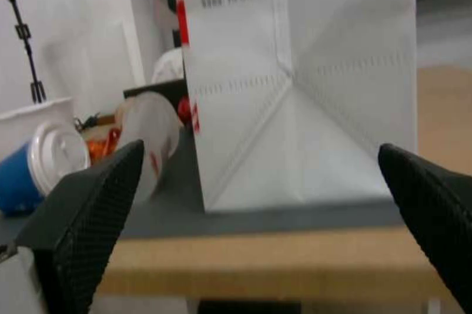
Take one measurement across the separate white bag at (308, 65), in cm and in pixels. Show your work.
Actual span ≈ 18.9 cm
Opposite edges: (186, 68), (415, 63)
Span in pixels = sqrt((415 - 186)^2 + (68 - 63)^2) = 229 px
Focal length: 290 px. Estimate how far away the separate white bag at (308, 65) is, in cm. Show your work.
Depth = focal length * actual span / span in pixels = 290 * 18.9 / 229 = 23.9 cm
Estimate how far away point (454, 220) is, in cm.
7.9
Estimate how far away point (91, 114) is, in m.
0.972
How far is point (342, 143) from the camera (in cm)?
24.4
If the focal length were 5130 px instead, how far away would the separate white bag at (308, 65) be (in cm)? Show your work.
Depth = focal length * actual span / span in pixels = 5130 * 18.9 / 229 = 423.4 cm
